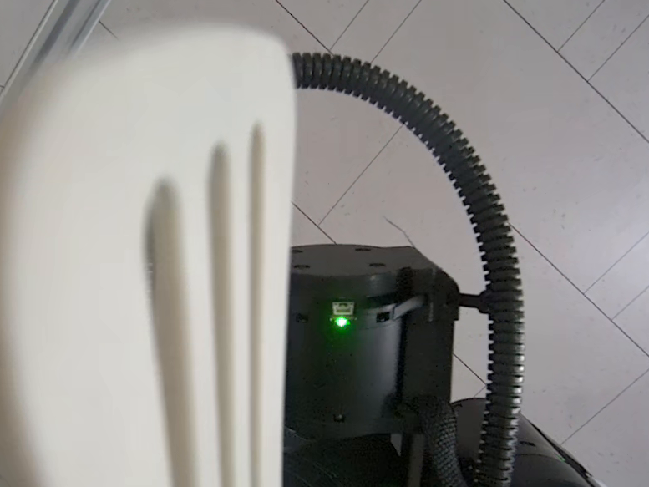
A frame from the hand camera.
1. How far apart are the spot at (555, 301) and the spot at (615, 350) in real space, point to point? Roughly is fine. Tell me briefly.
The 3D distance between the spot at (555, 301) and the spot at (615, 350) comes to 8cm.
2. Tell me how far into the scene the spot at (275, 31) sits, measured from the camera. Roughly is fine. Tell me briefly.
Relative to the camera, the spot at (275, 31) sits at a depth of 59cm.
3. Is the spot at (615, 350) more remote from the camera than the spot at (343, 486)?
Yes
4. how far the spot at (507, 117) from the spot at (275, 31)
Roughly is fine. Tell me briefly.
As the crow flies, the spot at (507, 117) to the spot at (275, 31) is 23cm.
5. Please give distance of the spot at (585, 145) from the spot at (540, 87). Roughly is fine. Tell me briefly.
The distance of the spot at (585, 145) from the spot at (540, 87) is about 7cm.
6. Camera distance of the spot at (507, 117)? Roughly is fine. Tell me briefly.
The camera is separated from the spot at (507, 117) by 61cm.
